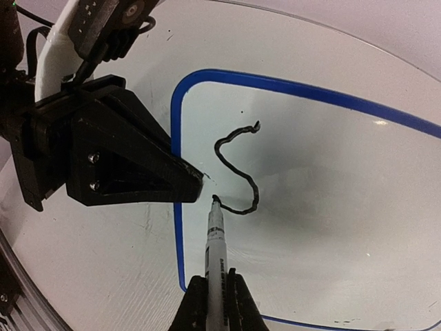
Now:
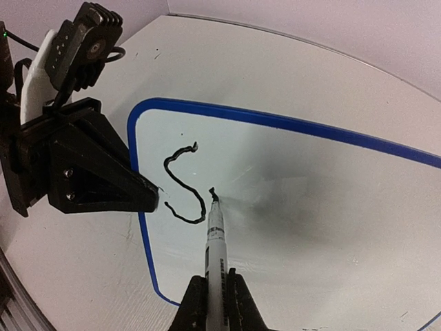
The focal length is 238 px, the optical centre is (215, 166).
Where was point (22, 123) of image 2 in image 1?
[37, 100]
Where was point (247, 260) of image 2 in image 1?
[296, 251]
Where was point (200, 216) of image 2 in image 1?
[250, 206]
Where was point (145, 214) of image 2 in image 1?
[183, 204]
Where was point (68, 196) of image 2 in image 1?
[92, 186]
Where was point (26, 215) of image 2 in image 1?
[41, 209]
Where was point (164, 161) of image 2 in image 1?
[215, 143]
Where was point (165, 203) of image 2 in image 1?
[210, 191]
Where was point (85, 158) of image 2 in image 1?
[119, 139]
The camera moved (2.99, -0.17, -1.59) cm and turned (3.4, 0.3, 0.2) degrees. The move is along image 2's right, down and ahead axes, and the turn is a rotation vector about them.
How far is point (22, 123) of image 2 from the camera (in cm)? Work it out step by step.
Same point in image 1: (37, 100)
Lens distortion: too large to triangulate
Depth ≈ 12.4 cm
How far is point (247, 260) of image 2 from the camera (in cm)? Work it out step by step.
Same point in image 1: (296, 251)
Lens distortion: too large to triangulate
Depth ≈ 15.5 cm
